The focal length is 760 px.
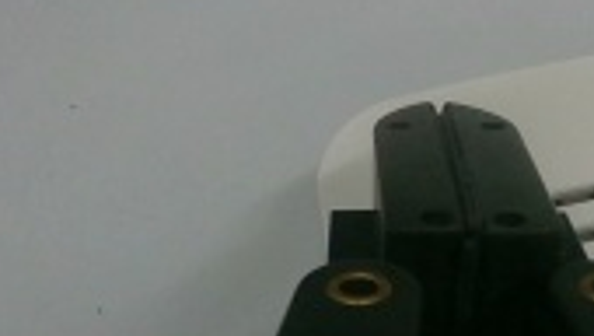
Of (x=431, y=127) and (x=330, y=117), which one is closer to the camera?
(x=431, y=127)

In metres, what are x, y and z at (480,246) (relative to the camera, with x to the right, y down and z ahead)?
(0.020, 0.008, 0.079)

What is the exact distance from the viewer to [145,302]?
15.0cm

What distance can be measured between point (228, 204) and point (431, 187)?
0.075 meters

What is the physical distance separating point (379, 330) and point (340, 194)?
0.039 meters

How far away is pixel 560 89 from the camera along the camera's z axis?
0.394 feet

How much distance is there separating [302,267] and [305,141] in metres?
0.028

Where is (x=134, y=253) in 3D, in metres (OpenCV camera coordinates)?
(-0.032, 0.017, 0.155)

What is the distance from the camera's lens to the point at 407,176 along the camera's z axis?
9.1cm

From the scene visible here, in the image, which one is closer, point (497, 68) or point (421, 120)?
point (421, 120)

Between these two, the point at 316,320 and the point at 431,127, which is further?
the point at 431,127

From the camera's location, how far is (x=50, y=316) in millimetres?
152

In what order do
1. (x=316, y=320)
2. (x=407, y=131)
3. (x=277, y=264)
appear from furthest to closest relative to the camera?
(x=277, y=264) > (x=407, y=131) > (x=316, y=320)

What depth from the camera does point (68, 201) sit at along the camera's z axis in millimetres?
165

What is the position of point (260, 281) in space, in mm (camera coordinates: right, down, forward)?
(-7, 22, 147)

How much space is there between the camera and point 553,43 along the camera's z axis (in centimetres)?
16.4

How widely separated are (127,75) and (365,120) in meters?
0.082

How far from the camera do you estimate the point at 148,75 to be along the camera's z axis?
0.177m

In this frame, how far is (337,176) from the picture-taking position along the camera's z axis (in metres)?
0.109

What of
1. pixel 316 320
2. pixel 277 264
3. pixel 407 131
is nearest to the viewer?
pixel 316 320

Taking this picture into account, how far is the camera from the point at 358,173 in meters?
0.108

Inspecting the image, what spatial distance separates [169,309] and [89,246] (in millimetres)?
23

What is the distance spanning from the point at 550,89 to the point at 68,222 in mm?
100
